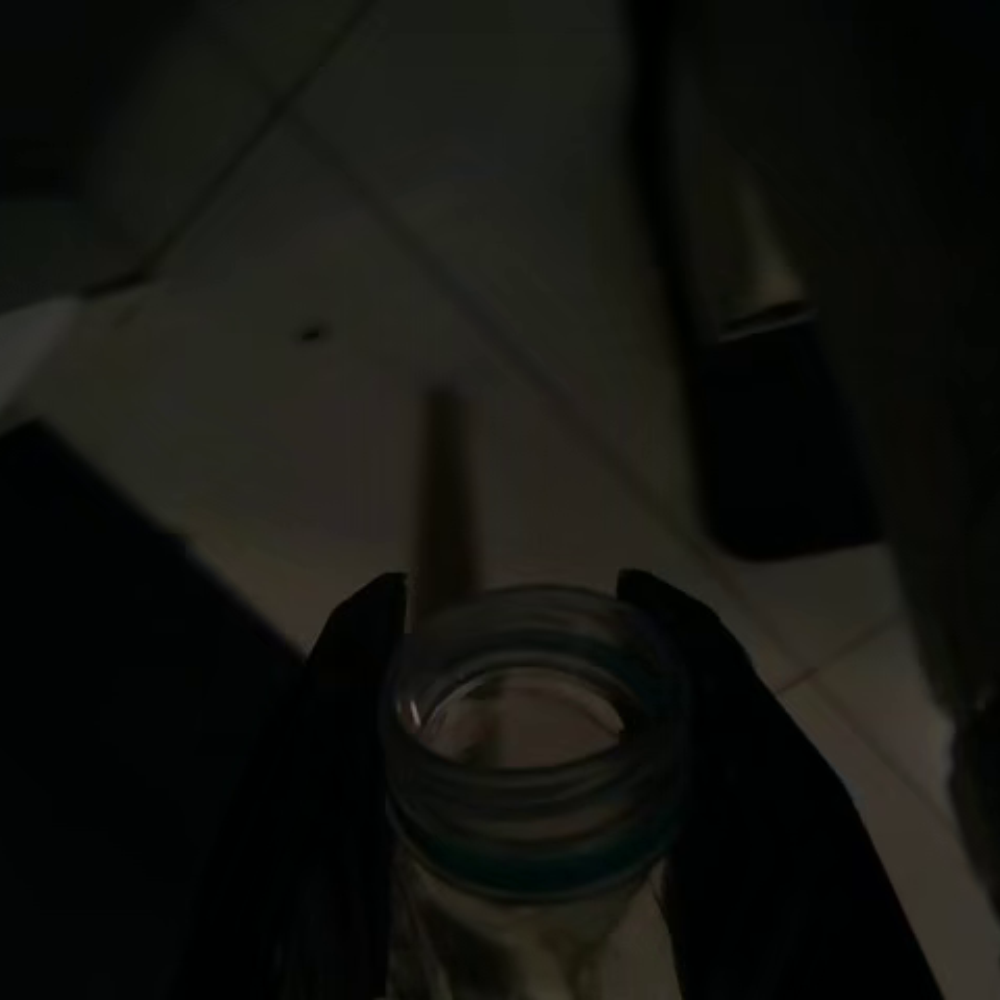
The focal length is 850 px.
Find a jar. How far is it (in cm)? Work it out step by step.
Location: (546, 842)
Endpoints: (388, 793), (682, 793)
Size in pixels = 682 − 388 = 294 px
True size ≈ 2.5 cm
Distance = focal length × true size ÷ size in pixels = 850 × 2.5 ÷ 294 = 7.2 cm
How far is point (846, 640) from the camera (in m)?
0.659
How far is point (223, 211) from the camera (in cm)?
59.6
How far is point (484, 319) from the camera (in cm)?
60.2
